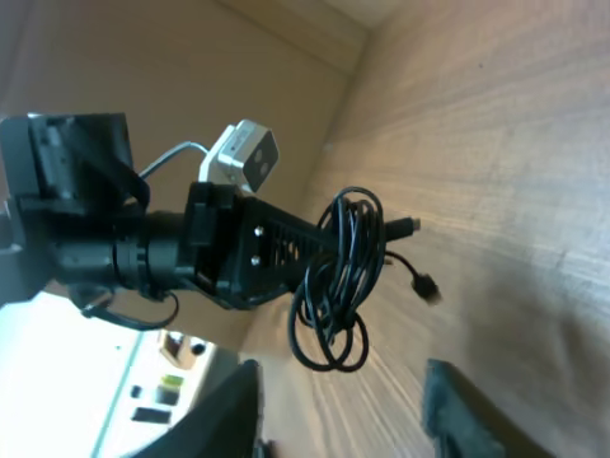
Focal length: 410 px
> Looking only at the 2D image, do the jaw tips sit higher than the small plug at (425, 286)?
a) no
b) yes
a
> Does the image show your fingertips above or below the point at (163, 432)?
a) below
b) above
b
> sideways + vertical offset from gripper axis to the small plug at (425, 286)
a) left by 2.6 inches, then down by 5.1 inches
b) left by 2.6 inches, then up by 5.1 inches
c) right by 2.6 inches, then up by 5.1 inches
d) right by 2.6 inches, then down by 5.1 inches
d
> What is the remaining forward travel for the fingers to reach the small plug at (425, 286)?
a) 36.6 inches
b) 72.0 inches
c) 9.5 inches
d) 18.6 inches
c
